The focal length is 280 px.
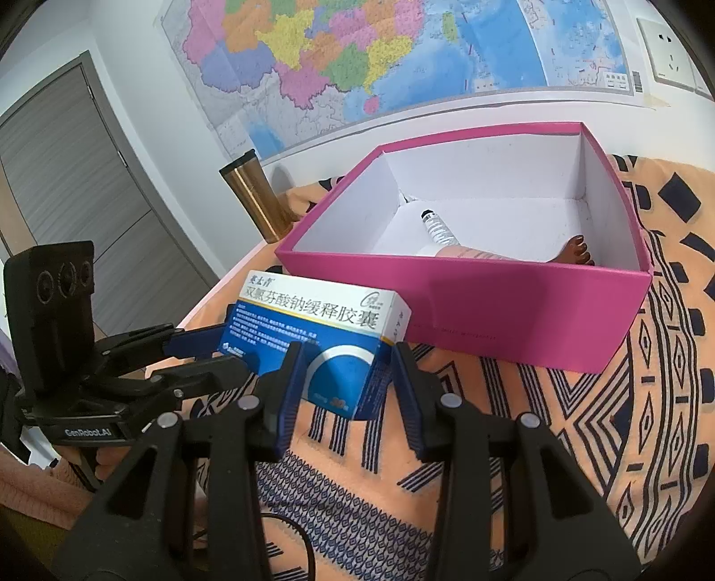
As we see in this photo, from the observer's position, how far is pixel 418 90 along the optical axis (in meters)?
0.319

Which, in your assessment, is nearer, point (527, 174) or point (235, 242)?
point (527, 174)

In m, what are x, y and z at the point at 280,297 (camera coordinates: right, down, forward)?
(-0.037, 0.009, 0.152)

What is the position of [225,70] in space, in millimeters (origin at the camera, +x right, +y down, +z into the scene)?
(-282, -487, 453)

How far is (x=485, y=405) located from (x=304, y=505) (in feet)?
0.509

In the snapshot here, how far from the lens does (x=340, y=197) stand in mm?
318

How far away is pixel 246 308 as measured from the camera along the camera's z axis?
0.162 meters

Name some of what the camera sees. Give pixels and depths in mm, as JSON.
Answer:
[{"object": "small tube", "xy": [439, 229], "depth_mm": 304}]

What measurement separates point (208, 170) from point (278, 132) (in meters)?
0.433

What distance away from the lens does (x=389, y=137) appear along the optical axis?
0.407 meters

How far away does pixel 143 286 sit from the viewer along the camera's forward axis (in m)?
1.102

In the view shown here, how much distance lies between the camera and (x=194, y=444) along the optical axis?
6.0 cm

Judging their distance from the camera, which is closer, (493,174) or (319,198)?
(493,174)

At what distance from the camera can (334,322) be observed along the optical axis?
129mm

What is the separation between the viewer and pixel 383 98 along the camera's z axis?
35.9 centimetres

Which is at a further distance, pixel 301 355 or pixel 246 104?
pixel 246 104

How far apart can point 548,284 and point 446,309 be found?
7.5 cm

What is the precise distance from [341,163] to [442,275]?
426 mm
